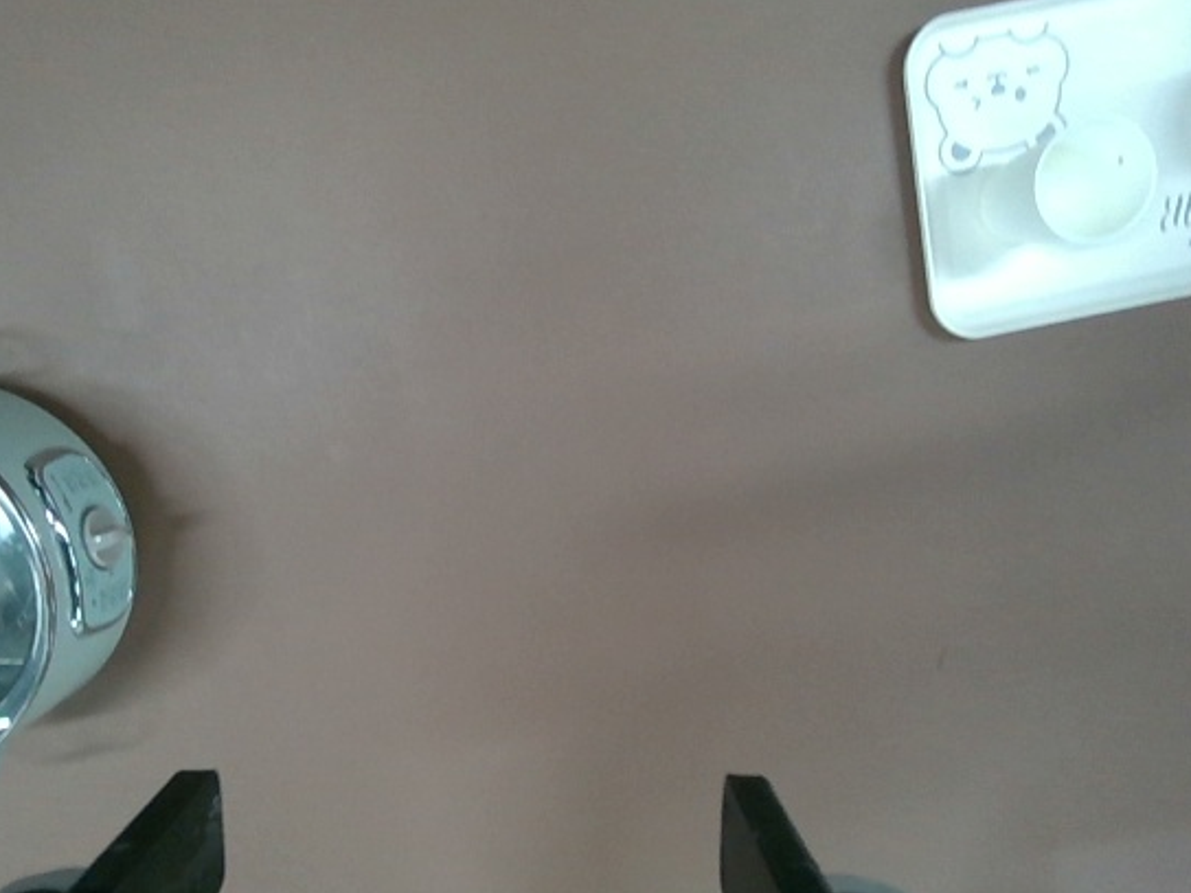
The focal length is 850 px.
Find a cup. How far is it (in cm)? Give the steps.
Location: (1099, 185)
Endpoints: (1076, 132), (1116, 234)
Size in pixels = sqrt((1116 - 1076)^2 + (234 - 132)^2) = 110 px
Actual size ≈ 7.0 cm
Depth = focal length * actual size / size in pixels = 850 * 7.0 / 110 = 54.1 cm
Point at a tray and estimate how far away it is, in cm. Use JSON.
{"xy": [977, 292], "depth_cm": 61.5}
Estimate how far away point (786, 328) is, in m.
0.621
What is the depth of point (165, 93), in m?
0.581
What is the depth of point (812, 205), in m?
0.607
